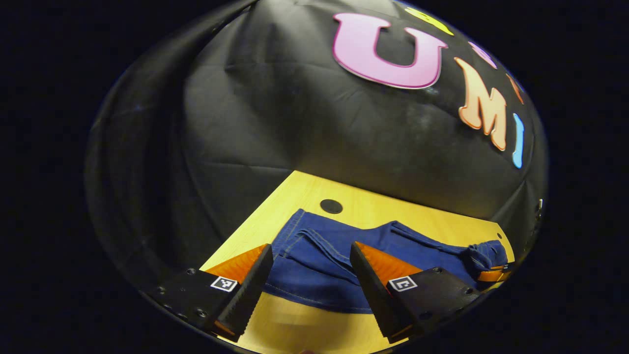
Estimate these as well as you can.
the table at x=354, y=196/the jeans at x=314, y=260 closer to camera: The jeans
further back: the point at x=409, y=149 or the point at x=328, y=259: The point at x=409, y=149
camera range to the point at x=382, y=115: 34.1 cm
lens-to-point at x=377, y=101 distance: 32.4 cm
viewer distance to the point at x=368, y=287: 8.0 cm
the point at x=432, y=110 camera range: 28.9 cm
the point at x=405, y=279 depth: 6.4 cm
